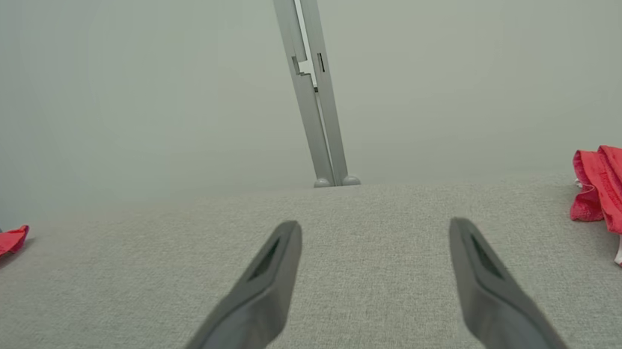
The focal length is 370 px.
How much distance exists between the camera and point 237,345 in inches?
2.82

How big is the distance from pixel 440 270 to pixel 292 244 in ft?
0.722

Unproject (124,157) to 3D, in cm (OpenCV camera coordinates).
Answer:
(-43.7, -3.8, 94.5)

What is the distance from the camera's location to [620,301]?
0.216 meters

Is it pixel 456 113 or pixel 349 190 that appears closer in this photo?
pixel 349 190

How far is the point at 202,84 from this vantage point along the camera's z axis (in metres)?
0.819

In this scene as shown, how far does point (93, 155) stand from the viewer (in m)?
0.965

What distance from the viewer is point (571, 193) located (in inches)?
13.94

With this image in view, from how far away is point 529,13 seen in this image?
606mm

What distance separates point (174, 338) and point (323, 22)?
23.49 inches

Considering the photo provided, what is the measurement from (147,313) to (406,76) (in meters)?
0.584

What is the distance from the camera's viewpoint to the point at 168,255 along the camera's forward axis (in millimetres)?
402

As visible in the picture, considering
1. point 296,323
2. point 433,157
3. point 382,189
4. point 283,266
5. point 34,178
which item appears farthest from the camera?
point 34,178

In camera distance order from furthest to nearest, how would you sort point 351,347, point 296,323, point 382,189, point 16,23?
point 16,23 > point 382,189 > point 296,323 > point 351,347

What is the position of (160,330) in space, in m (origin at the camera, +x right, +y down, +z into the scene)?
(-0.117, 0.123, 0.297)

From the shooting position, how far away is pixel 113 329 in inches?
12.36

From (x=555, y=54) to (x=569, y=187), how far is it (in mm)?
373

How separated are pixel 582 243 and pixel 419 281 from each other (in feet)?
0.467

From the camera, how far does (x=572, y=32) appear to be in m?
0.599

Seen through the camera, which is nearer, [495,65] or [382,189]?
[382,189]

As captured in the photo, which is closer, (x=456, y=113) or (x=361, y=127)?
(x=456, y=113)

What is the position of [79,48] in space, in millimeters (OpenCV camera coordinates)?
(-479, -263, 853)

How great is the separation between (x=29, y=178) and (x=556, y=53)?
125.5cm
